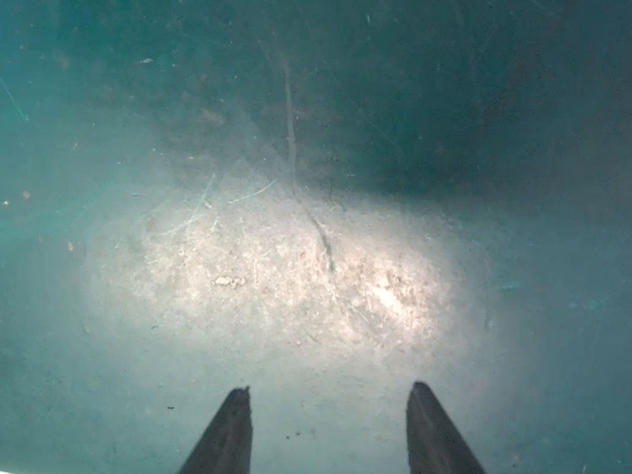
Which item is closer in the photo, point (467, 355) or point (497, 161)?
point (497, 161)

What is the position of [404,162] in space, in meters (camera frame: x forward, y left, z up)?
(0.168, -0.038, 0.030)

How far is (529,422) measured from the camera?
19.4 centimetres

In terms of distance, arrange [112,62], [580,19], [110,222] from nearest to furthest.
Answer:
[580,19] → [112,62] → [110,222]

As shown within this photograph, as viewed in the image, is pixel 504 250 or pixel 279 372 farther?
pixel 279 372

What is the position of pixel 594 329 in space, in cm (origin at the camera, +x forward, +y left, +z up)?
(17.9, -12.1, -3.7)

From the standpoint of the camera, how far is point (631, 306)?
0.572 feet

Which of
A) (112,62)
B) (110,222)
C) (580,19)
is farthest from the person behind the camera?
(110,222)

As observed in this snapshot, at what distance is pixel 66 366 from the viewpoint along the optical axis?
21.4 cm

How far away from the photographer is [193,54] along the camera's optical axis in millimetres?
165

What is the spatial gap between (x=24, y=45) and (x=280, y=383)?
187 millimetres

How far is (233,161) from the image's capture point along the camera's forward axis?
0.576ft

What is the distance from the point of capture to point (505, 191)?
16.7cm

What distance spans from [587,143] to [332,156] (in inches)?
4.06

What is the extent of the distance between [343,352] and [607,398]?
118 mm

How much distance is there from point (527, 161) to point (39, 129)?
216mm

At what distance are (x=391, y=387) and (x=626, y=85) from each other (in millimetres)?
155

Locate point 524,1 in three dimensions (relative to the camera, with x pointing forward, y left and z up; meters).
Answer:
(0.146, -0.081, 0.086)

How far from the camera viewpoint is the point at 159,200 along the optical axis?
7.25 inches

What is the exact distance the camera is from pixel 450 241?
175mm

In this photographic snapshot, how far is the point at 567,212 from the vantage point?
0.545 feet

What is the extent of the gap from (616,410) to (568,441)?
25 millimetres

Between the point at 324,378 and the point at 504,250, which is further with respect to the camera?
the point at 324,378
